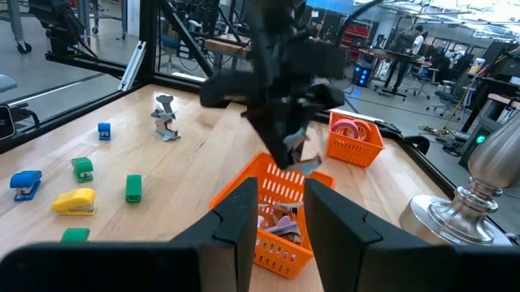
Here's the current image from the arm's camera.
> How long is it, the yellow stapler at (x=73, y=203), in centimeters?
4 cm
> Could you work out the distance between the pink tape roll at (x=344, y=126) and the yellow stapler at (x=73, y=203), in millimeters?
505 mm
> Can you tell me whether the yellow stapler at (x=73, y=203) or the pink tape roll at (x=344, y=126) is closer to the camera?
the yellow stapler
